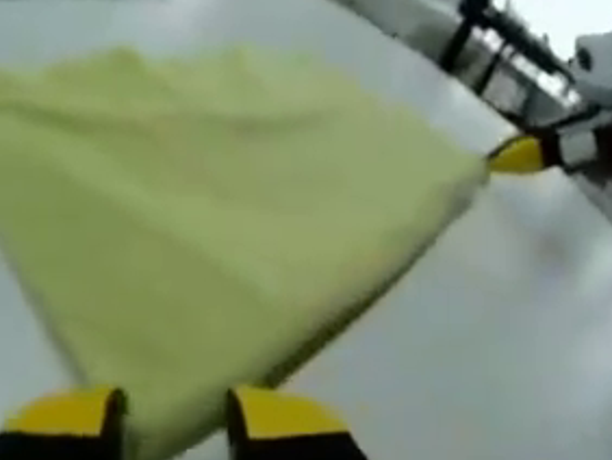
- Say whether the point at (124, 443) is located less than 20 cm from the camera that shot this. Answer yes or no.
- yes
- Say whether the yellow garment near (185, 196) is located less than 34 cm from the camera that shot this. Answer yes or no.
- yes
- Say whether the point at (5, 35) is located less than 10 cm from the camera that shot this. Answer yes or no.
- no
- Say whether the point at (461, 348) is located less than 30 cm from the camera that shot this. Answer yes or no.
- yes
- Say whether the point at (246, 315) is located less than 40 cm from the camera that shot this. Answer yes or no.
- yes
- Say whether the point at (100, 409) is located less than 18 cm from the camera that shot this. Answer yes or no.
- yes
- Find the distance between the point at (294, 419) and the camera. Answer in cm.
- Approximately 10 cm.
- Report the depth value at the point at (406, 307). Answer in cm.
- Maybe 22 cm.
